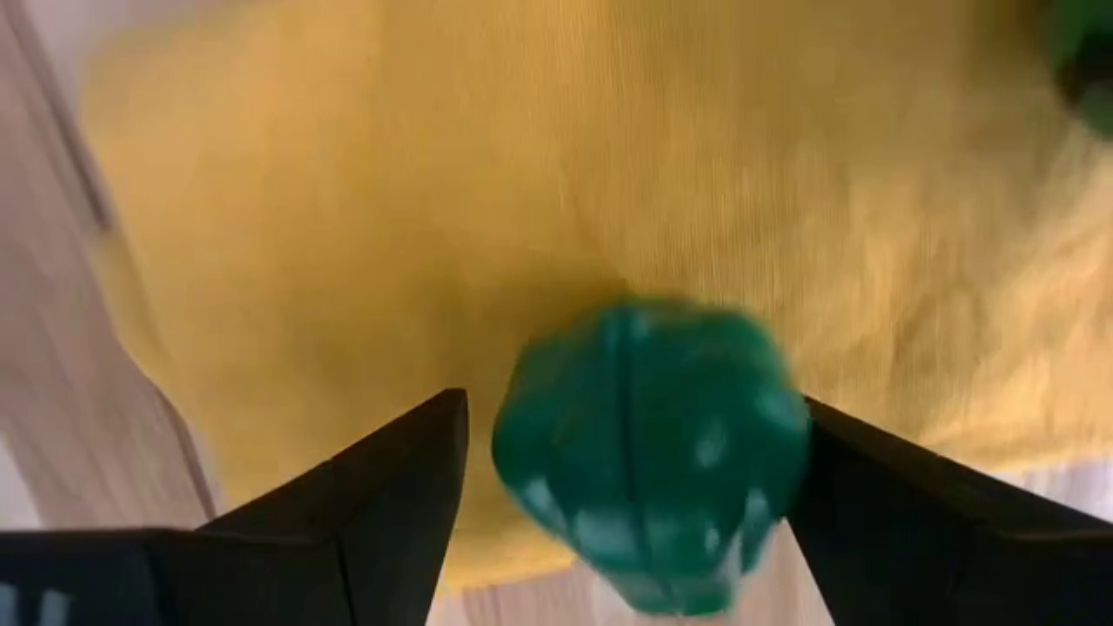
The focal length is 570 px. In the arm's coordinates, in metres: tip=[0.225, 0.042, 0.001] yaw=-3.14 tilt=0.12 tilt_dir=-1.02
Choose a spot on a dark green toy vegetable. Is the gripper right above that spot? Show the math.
Dark green toy vegetable: pixel (647, 454)
Going straight down, the gripper lands at: (622, 409)
Error right in the picture: about 0.002 m
Error up in the picture: about 0.008 m, ignoring height (the point only appears below the landing spot because of the viewpoint)
Picture right, in the arm's axes = (cos(yaw), sin(yaw)) = (cos(-3.14), sin(-3.14)) = (-1.000, -0.002)
Picture up, in the arm's axes = (-sin(yaw), cos(yaw)) = (0.002, -1.000)
Move = error right * picture right + error up * picture up = 0.002 * (-1.000, -0.002) + 0.008 * (0.002, -1.000) = (-0.002, -0.008) m
Target = tip + move = (0.225, 0.042) + (-0.002, -0.008) = (0.223, 0.034) m
Length of the move = sqrt((-0.002)^2 + (-0.008)^2) = 0.008 m
Lined up (within 0.02 m)? 0.008 < 0.02, so yes
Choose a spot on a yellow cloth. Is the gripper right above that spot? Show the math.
Yellow cloth: pixel (574, 193)
Going straight down, the gripper lands at: (622, 409)
Error right in the picture: about -0.009 m
Error up in the picture: about 0.041 m
Picture right, in the arm's axes = (cos(yaw), sin(yaw)) = (cos(-3.14), sin(-3.14)) = (-1.000, -0.002)
Picture up, in the arm's axes = (-sin(yaw), cos(yaw)) = (0.002, -1.000)
Move = error right * picture right + error up * picture up = -0.009 * (-1.000, -0.002) + 0.041 * (0.002, -1.000) = (0.009, -0.041) m
Target = tip + move = (0.225, 0.042) + (0.009, -0.041) = (0.234, 0.001) m
Length of the move = sqrt(0.009^2 + (-0.041)^2) = 0.042 m
Lined up (within 0.02 m)? 0.042 >= 0.02, so no
